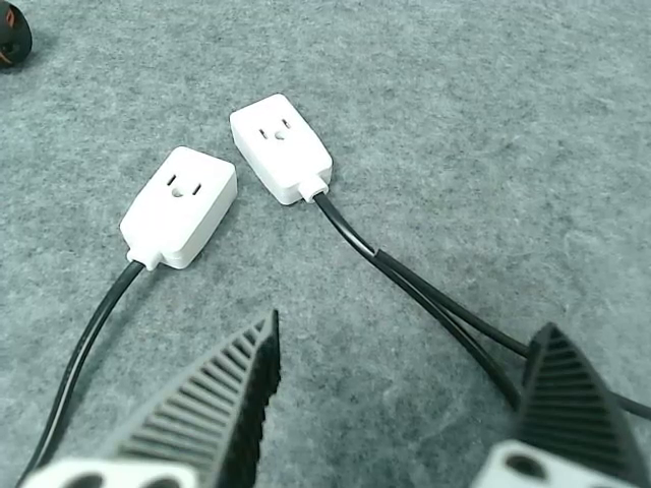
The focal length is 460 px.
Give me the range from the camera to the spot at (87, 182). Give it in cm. 20.4 centimetres
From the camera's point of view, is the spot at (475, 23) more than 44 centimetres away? no
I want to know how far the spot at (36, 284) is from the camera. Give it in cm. 18.6 centimetres
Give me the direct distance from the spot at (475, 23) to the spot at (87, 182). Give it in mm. 236 millimetres
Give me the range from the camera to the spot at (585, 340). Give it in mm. 192 millimetres
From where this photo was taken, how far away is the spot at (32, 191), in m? 0.201 metres
